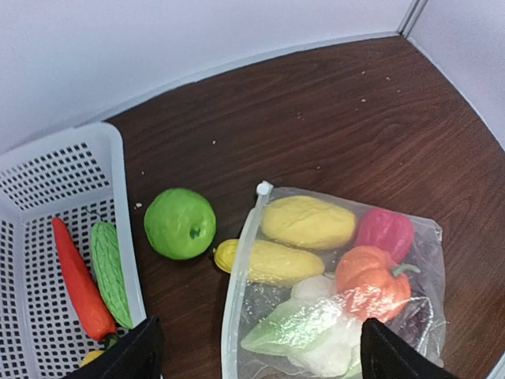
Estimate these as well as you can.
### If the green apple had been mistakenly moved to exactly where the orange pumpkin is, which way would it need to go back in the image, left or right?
left

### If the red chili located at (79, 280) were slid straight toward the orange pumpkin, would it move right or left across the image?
right

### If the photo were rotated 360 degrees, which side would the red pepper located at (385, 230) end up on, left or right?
right

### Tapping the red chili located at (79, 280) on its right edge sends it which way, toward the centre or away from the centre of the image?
away from the centre

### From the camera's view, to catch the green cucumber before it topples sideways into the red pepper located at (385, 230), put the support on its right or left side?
right

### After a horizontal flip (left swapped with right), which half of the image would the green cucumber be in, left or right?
right

